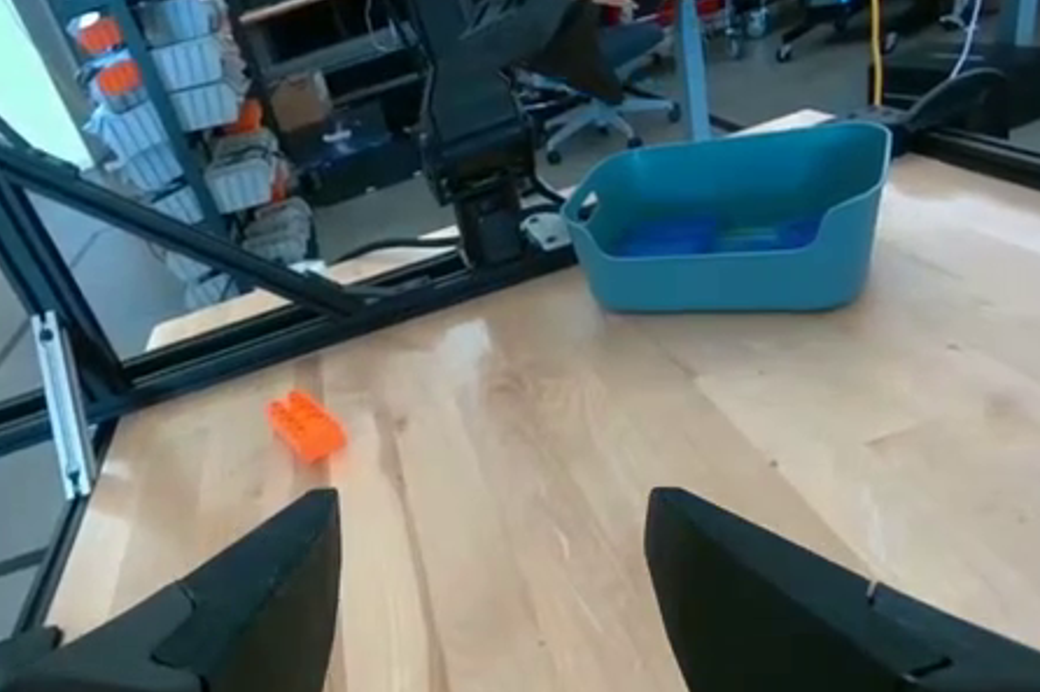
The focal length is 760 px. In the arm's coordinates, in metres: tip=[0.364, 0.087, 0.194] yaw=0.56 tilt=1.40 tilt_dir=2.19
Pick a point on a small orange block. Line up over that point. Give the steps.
Small orange block: at (306, 427)
Where the gripper would land: below the picture
Gap right in the picture ≈ -0.152 m
Gap up in the picture ≈ 0.339 m
Picture right, in the arm's axes = (cos(yaw), sin(yaw)) = (cos(0.56), sin(0.56)) = (0.847, 0.531)
Picture up, in the arm's axes = (-sin(yaw), cos(yaw)) = (-0.531, 0.847)
Move = gap right · picture right + gap up · picture up = -0.152 · (0.847, 0.531) + 0.339 · (-0.531, 0.847) = (-0.309, 0.206) m
Goal = tip + move = (0.364, 0.087) + (-0.309, 0.206) = (0.055, 0.293) m
Length of the move = √((-0.309)² + 0.206²) = 0.371 m
Lined up before moving (within 0.02 m)? 0.371 ≥ 0.02, so no
